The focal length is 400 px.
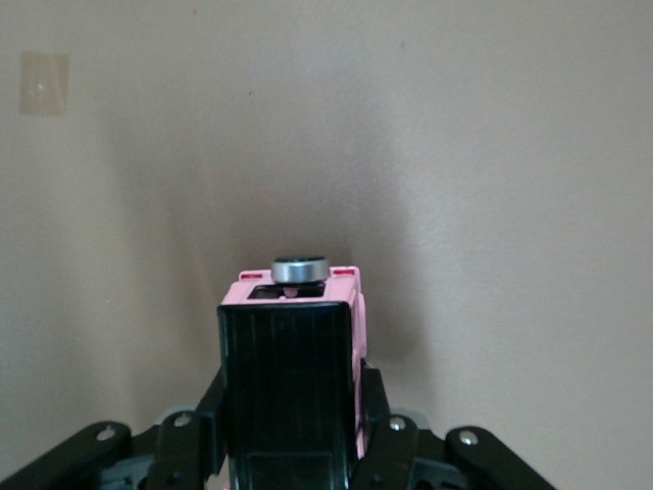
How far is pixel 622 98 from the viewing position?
0.167 metres

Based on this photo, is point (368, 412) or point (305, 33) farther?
point (305, 33)

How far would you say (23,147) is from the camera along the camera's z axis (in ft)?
0.582

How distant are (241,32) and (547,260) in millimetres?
167

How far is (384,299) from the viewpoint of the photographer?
6.86 inches

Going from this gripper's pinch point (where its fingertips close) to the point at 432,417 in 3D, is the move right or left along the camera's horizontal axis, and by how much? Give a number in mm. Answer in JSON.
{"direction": "right", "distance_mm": 57}

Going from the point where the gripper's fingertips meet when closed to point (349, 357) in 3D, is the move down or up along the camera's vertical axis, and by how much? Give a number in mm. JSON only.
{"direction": "up", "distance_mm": 25}

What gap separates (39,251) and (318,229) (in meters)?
0.129

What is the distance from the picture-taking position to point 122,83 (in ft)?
0.573

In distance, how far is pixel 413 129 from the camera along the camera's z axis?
0.171 m

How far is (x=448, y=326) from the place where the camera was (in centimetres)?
17.4

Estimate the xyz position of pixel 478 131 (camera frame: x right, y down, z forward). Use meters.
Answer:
(0.064, -0.050, 0.170)

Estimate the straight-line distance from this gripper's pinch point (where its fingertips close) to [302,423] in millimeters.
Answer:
40

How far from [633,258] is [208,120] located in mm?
195

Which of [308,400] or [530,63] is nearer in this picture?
[308,400]

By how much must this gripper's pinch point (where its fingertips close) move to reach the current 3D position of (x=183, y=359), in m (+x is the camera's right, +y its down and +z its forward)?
(-0.055, -0.008, 0.015)

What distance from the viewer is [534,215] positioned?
0.170 meters

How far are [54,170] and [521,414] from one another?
0.237 meters

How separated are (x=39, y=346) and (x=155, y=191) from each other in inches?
3.58

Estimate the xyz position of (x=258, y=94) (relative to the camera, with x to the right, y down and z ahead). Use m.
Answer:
(-0.031, -0.067, 0.173)

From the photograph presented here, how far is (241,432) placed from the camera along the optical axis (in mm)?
125

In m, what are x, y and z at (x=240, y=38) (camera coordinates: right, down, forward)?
(-0.039, -0.091, 0.172)

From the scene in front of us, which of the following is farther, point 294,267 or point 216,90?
point 216,90

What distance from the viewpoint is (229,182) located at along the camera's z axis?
0.175 m
